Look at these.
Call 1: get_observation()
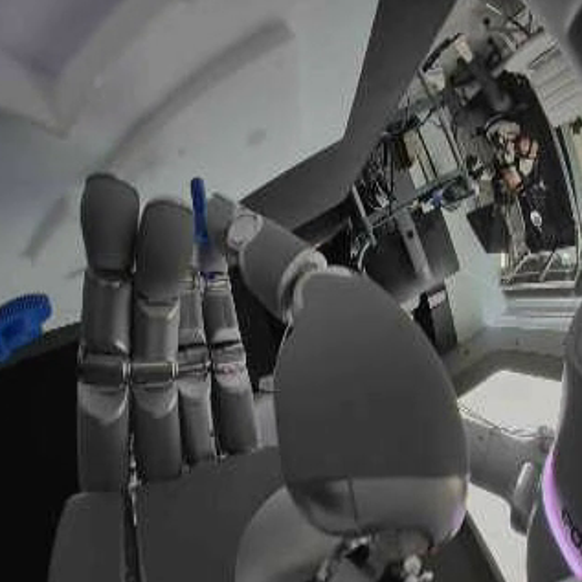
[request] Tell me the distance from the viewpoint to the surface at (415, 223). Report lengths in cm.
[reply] 129.5 centimeters
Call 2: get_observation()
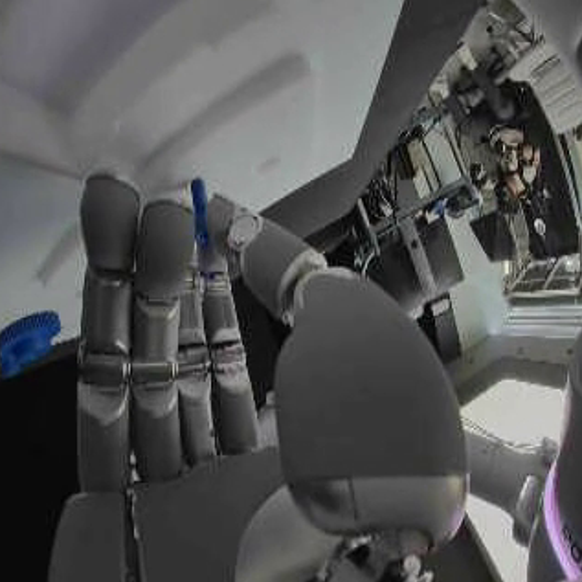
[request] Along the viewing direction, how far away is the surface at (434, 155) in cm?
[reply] 270.2 centimeters
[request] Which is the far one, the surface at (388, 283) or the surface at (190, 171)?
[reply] the surface at (388, 283)
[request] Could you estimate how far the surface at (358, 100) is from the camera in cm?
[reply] 14.4 centimeters
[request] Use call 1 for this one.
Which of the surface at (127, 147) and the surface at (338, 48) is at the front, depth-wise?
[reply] the surface at (127, 147)
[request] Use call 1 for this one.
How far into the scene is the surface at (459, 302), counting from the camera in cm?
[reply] 319.1 centimeters
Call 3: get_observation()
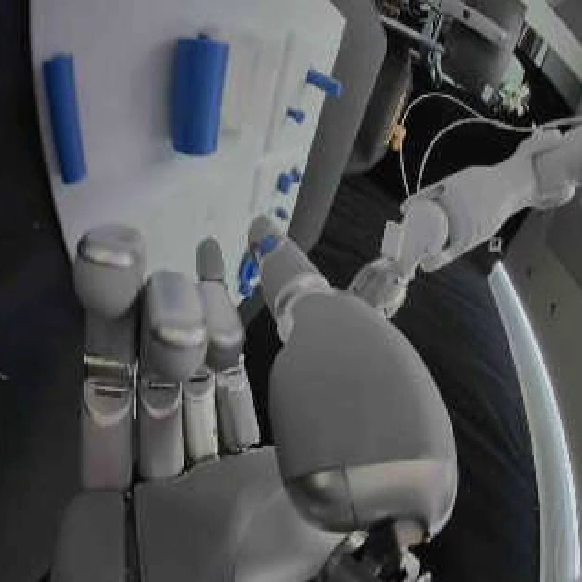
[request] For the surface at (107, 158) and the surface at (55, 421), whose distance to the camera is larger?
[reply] the surface at (55, 421)
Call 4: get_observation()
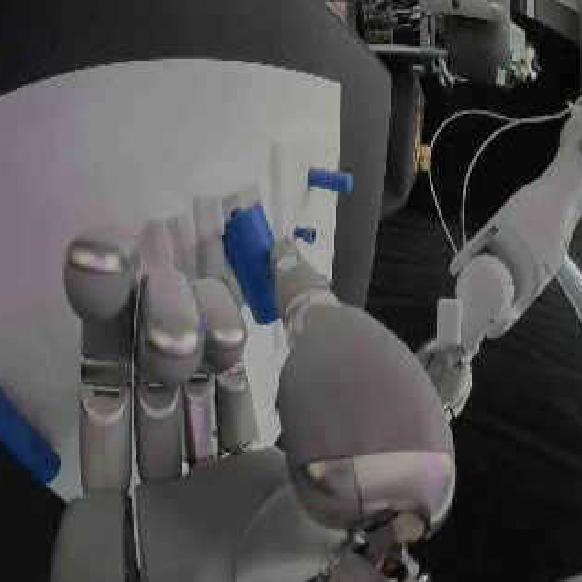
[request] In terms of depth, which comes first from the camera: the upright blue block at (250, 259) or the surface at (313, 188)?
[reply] the upright blue block at (250, 259)
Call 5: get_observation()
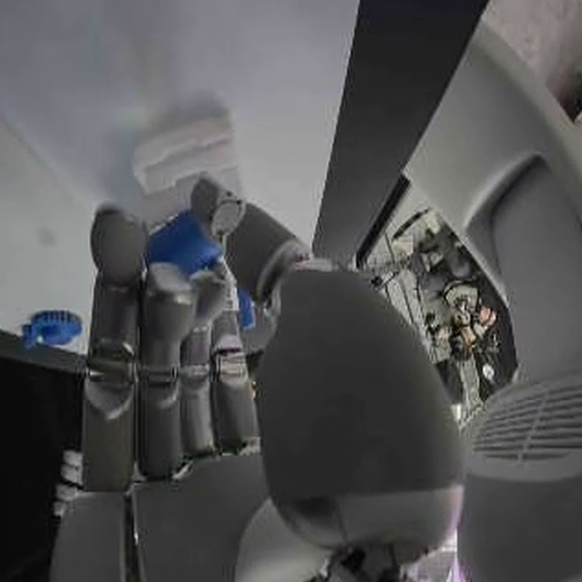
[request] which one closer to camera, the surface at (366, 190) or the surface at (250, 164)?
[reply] the surface at (250, 164)
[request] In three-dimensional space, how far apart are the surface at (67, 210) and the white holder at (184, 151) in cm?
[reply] 8.0 centimeters
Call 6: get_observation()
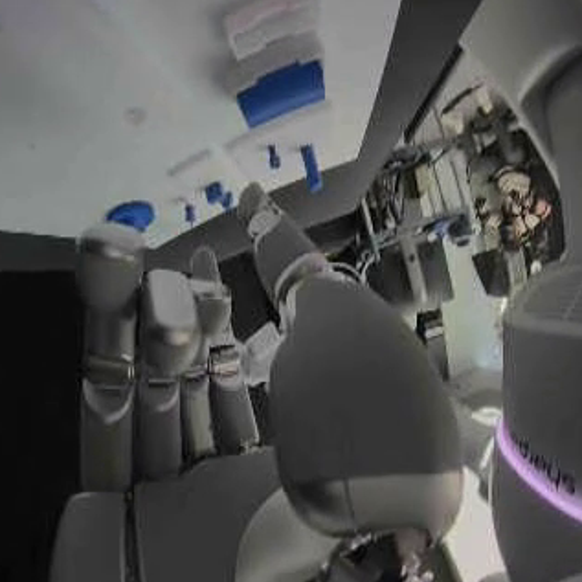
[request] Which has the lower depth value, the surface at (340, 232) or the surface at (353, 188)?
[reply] the surface at (353, 188)
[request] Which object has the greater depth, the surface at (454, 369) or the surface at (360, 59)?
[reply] the surface at (454, 369)
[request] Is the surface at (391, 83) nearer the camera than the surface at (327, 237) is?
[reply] yes
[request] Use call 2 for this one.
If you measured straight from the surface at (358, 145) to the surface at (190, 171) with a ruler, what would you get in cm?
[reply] 18.7 centimeters
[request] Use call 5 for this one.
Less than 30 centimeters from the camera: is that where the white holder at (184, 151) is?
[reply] yes
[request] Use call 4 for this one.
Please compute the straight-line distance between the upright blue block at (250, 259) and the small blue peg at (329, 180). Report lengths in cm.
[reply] 12.1 centimeters
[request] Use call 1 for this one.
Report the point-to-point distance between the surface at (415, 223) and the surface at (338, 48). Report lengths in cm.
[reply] 137.4 centimeters
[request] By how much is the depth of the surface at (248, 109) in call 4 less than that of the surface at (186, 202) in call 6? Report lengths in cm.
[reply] 14.8 centimeters
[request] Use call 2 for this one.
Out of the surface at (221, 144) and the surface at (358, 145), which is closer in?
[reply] the surface at (221, 144)
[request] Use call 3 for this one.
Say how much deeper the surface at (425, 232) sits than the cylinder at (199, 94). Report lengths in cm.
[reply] 22.9 centimeters
